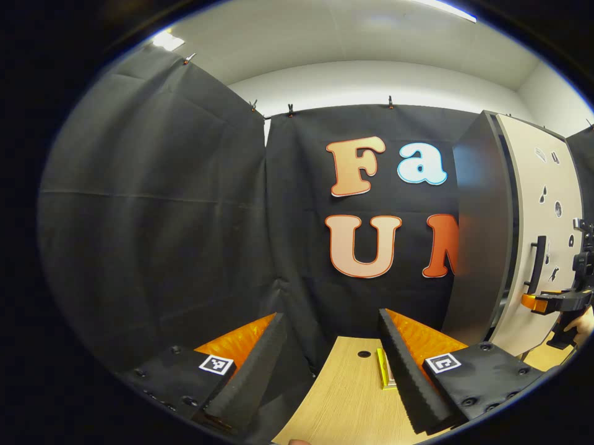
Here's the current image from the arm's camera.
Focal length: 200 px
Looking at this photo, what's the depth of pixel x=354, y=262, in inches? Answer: Looks like 33 inches.
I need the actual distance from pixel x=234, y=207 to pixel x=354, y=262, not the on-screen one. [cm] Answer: Around 58 centimetres.
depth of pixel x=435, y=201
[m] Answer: About 0.68 metres.
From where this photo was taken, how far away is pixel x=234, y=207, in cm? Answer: The camera is 76 centimetres from pixel x=234, y=207.
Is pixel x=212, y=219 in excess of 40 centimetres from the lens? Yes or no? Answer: yes
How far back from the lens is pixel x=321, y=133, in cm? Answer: 91 centimetres, roughly.
